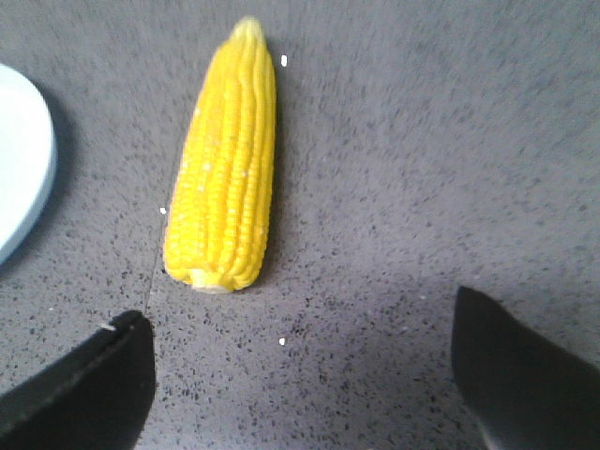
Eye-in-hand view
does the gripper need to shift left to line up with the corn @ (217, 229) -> yes
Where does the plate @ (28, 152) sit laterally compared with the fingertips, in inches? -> 6.8 in left.
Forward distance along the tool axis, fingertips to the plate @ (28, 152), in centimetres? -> 19.0 cm ahead.
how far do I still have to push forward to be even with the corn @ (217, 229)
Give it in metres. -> 0.105 m along the approach axis.
